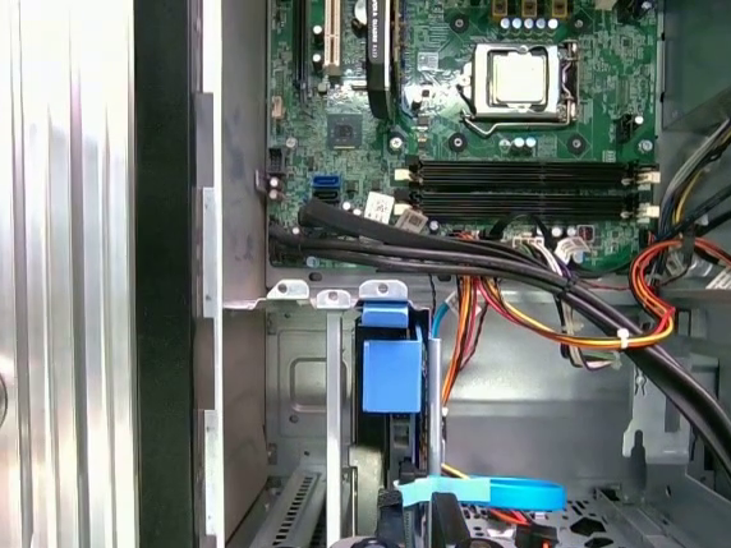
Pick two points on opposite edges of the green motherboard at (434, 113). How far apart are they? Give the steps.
Physical span ≈ 24.5 cm
Endpoints: (270, 113), (654, 113)
Apparent span = 654 - 270 = 384 px
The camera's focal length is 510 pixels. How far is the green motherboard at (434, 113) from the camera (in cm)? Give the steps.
Depth = focal length × physical span / apparent span = 510 × 24.5 / 384 = 32.5 cm
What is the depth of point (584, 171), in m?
0.32
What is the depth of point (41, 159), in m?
0.34
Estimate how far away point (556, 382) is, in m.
0.34
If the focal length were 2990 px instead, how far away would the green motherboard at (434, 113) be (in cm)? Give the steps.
Depth = focal length × physical span / apparent span = 2990 × 24.5 / 384 = 190.8 cm
